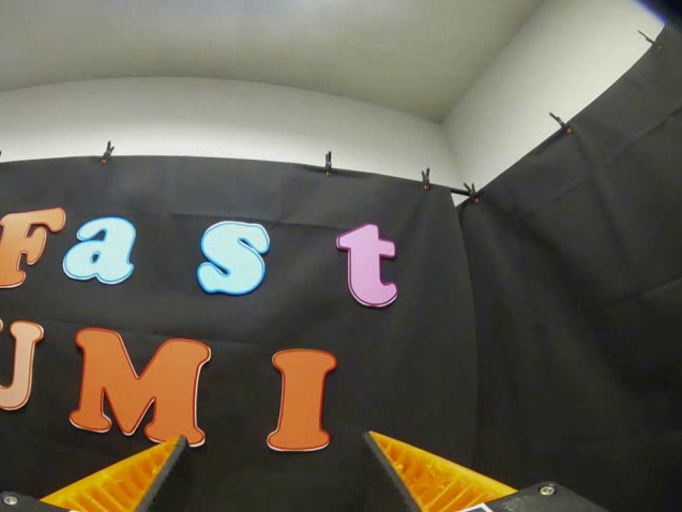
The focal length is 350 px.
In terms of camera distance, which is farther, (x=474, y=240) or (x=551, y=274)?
(x=474, y=240)

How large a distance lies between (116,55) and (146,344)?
2686 mm

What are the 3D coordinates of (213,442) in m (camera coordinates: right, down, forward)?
(-0.293, 0.518, 0.678)

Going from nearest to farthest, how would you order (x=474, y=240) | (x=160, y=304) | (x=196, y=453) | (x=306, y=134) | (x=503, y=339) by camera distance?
(x=196, y=453), (x=160, y=304), (x=503, y=339), (x=474, y=240), (x=306, y=134)

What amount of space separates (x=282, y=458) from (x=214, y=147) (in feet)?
6.655

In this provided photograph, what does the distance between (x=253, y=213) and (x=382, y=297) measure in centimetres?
49.7

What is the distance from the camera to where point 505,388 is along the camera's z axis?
35.50 inches

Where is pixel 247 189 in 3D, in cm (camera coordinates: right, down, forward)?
(-30.3, -25.9, 110.0)

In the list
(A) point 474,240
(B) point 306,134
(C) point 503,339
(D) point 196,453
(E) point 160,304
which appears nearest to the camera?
(D) point 196,453

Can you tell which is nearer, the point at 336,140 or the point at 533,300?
the point at 533,300

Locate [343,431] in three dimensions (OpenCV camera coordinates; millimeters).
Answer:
(26, 515, 794)

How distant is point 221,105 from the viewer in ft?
7.170

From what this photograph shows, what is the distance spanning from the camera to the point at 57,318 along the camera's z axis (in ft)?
2.230

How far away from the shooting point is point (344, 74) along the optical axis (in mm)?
2499

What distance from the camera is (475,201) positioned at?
1409 millimetres

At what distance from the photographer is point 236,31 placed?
1.953 m

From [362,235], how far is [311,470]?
82.0 cm

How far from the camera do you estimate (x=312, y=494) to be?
0.691 metres

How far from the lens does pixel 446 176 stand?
110.01 inches

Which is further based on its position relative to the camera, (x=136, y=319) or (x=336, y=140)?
(x=336, y=140)

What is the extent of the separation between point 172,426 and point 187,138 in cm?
198.6

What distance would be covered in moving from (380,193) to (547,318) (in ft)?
2.552

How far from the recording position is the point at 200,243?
3.069ft
